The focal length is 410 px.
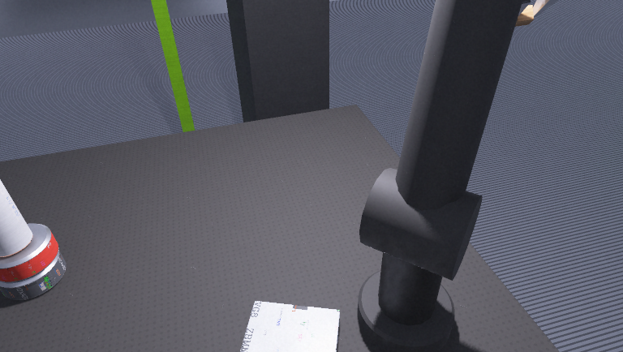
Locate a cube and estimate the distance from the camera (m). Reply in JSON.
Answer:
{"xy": [526, 16], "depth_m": 0.639}

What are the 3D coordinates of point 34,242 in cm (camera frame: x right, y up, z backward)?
(-37.9, -9.2, -55.7)

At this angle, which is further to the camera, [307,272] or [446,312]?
[307,272]

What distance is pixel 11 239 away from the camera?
1.727 ft

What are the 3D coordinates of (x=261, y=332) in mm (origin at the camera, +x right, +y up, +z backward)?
(-60, -188, -495)

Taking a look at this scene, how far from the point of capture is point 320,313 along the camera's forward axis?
0.515 metres

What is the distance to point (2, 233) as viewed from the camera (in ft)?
1.690

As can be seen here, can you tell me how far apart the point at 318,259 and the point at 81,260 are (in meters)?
0.361

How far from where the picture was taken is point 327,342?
483 millimetres

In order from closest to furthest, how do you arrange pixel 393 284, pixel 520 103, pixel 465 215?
pixel 465 215
pixel 393 284
pixel 520 103

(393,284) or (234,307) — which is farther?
(234,307)

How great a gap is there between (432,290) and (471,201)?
122 millimetres

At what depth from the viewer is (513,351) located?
0.493 metres

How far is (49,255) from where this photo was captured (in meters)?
0.563

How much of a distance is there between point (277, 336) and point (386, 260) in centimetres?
16.2

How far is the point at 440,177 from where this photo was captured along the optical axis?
0.377m

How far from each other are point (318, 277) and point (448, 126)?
1.027 feet

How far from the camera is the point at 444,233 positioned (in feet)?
1.244
